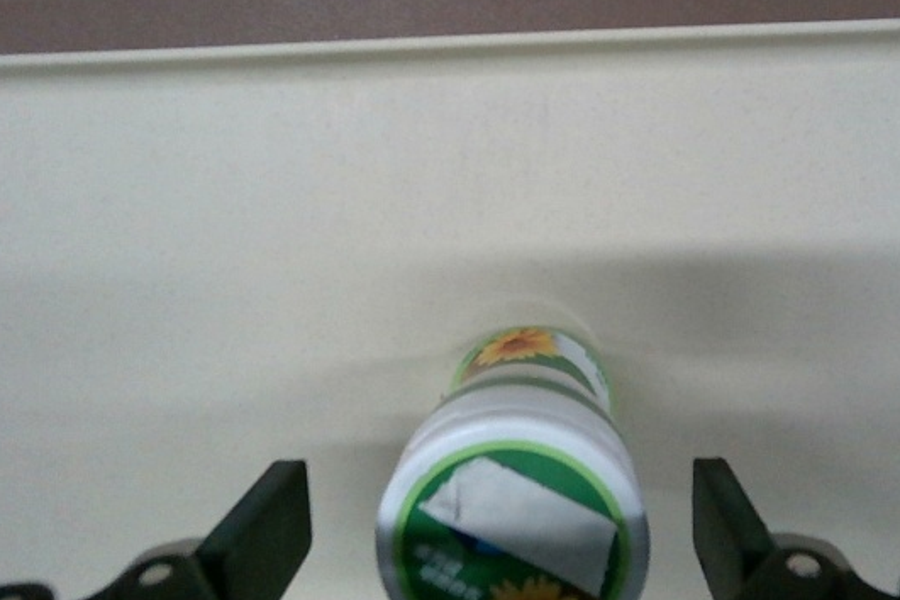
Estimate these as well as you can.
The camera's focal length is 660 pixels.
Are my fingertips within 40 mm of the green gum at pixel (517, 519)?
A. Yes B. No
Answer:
A
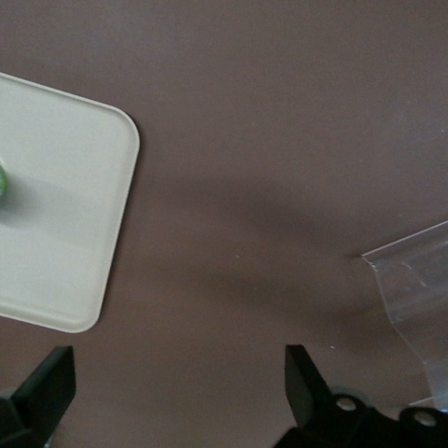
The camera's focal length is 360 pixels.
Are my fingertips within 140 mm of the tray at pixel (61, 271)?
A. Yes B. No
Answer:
B
